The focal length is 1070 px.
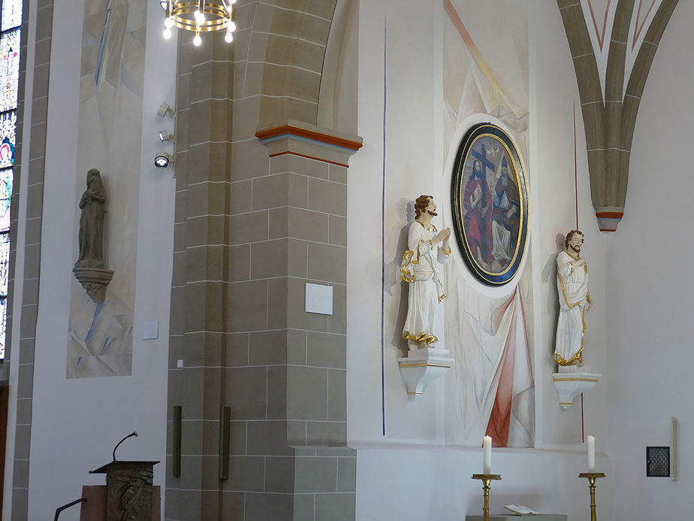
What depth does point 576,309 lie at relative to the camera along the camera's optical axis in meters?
10.2

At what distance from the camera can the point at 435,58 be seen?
9227 millimetres

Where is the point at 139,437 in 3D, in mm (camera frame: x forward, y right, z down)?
(8453, -1636, 1396)

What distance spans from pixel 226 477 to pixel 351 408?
105 centimetres

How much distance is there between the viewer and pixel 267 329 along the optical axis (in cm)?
752

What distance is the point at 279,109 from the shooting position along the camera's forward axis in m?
7.80

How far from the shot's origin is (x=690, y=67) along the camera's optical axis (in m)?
10.9

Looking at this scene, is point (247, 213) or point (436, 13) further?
point (436, 13)

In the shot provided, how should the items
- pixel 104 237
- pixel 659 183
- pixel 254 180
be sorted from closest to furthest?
pixel 254 180 < pixel 104 237 < pixel 659 183

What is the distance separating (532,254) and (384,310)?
93.4 inches

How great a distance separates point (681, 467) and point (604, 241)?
94.9 inches

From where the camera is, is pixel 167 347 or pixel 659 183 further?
pixel 659 183

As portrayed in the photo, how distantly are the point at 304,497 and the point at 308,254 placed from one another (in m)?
1.69

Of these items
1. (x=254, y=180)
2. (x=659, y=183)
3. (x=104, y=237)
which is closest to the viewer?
(x=254, y=180)

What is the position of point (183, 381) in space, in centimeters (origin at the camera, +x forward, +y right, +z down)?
(775, -118, 87)

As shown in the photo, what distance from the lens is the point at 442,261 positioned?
866 cm

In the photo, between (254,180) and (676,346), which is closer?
(254,180)

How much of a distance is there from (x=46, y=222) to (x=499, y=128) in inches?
167

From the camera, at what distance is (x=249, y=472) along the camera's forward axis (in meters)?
7.46

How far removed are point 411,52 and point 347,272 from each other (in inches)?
84.2

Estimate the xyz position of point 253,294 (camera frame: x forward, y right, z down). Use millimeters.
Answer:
(7641, -666, 241)

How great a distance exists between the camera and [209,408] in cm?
762

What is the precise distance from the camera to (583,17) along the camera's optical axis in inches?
435
